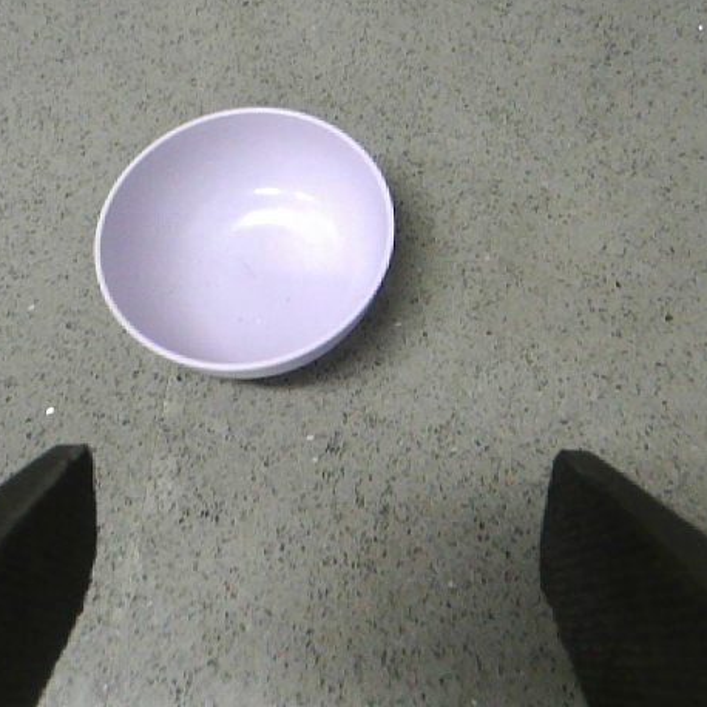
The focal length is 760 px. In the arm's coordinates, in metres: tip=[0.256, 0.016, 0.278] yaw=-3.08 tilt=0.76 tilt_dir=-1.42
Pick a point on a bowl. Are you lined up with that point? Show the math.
Bowl: pixel (246, 229)
Going straight down, the gripper lands at: (357, 581)
Gap right in the image ≈ -0.055 m
Gap up in the image ≈ 0.167 m
Image right, in the arm's axes = (cos(yaw), sin(yaw)) = (cos(-3.08), sin(-3.08)) = (-0.998, -0.062)
Image up, in the arm's axes = (-sin(yaw), cos(yaw)) = (0.062, -0.998)
Move = gap right * image right + gap up * image up = -0.055 * (-0.998, -0.062) + 0.167 * (0.062, -0.998) = (0.065, -0.163) m
Target = tip + move = (0.256, 0.016) + (0.065, -0.163) = (0.321, -0.147) m
Length of the move = sqrt(0.065^2 + (-0.163)^2) = 0.175 m
Lined up (within 0.02 m)? 0.175 >= 0.02, so no
